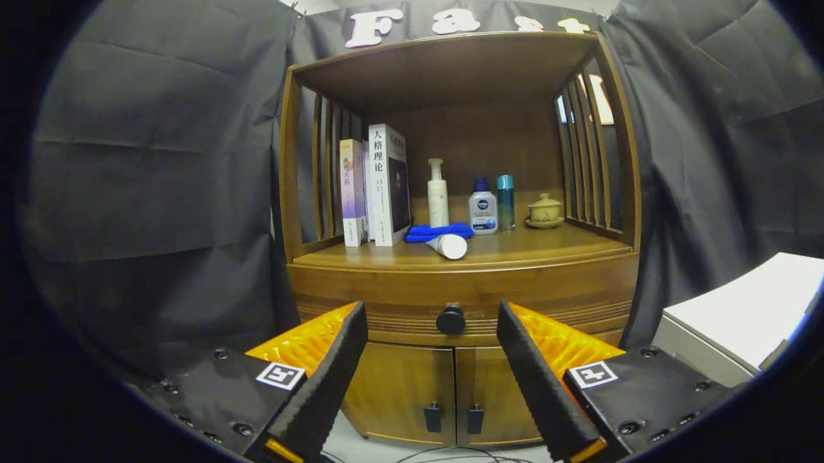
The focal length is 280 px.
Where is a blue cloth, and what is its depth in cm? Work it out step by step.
Location: (421, 232)
Edge pixels: (406, 234), (472, 230)
Apparent size = sqrt((472 - 406)^2 + (234 - 230)^2) = 66 px
Actual size: about 13.4 cm
Distance from the camera = focal length * actual size / apparent size = 280 * 13.4 / 66 = 56.8 cm
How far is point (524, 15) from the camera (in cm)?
104.9
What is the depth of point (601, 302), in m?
0.325
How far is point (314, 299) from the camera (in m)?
0.391
